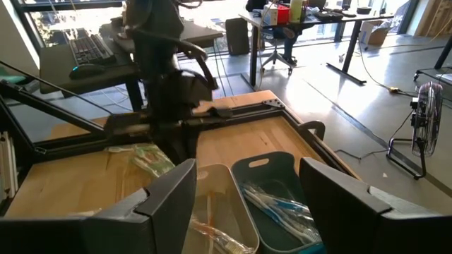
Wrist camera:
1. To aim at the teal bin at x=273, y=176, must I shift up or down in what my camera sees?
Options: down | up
down
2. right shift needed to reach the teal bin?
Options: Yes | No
Yes
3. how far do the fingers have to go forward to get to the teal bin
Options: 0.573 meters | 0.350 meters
0.350 meters
